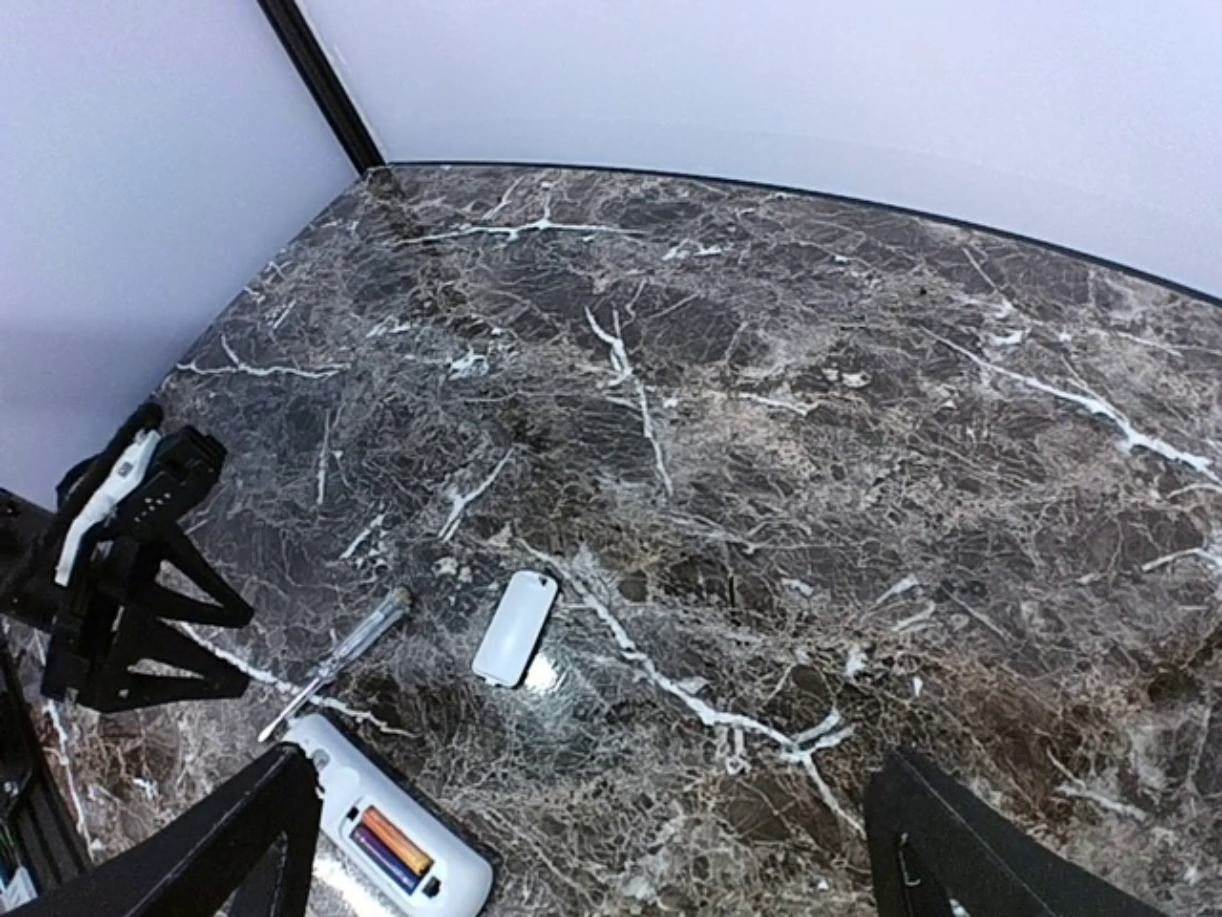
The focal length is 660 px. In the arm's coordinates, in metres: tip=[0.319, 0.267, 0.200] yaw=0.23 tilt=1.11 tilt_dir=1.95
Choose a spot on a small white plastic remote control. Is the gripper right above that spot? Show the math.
Small white plastic remote control: pixel (409, 854)
Going straight down, the gripper lands at: (720, 843)
Offset right in the image ≈ -0.137 m
Offset up in the image ≈ -0.007 m
Image right, in the arm's axes = (cos(yaw), sin(yaw)) = (cos(0.23), sin(0.23)) = (0.974, 0.228)
Image up, in the arm's axes = (-sin(yaw), cos(yaw)) = (-0.228, 0.974)
Move = offset right · image right + offset up · image up = -0.137 · (0.974, 0.228) + (-0.007) · (-0.228, 0.974) = (-0.132, -0.038) m
Target = tip + move = (0.319, 0.267) + (-0.132, -0.038) = (0.187, 0.229) m
Length of the move = √((-0.132)² + (-0.038)²) = 0.137 m
Lined up (within 0.02 m)? 0.137 ≥ 0.02, so no
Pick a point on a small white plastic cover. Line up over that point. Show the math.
Small white plastic cover: pixel (520, 619)
Going straight down, the gripper lands at: (720, 843)
Offset right in the image ≈ -0.093 m
Offset up in the image ≈ 0.115 m
Image right, in the arm's axes = (cos(yaw), sin(yaw)) = (cos(0.23), sin(0.23)) = (0.974, 0.228)
Image up, in the arm's axes = (-sin(yaw), cos(yaw)) = (-0.228, 0.974)
Move = offset right · image right + offset up · image up = -0.093 · (0.974, 0.228) + 0.115 · (-0.228, 0.974) = (-0.117, 0.091) m
Target = tip + move = (0.319, 0.267) + (-0.117, 0.091) = (0.202, 0.358) m
Length of the move = √((-0.117)² + 0.091²) = 0.148 m
Lined up before the move (within 0.02 m)? 0.148 ≥ 0.02, so no
